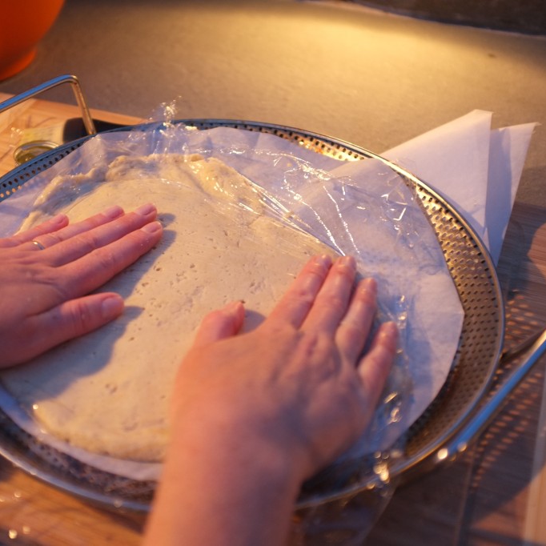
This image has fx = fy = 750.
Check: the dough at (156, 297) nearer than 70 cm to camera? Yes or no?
Yes
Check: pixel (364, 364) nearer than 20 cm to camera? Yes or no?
No
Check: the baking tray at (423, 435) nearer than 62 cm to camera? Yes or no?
Yes
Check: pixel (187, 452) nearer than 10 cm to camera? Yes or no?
No
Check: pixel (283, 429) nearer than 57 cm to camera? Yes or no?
Yes
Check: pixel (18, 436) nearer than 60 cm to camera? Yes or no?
Yes
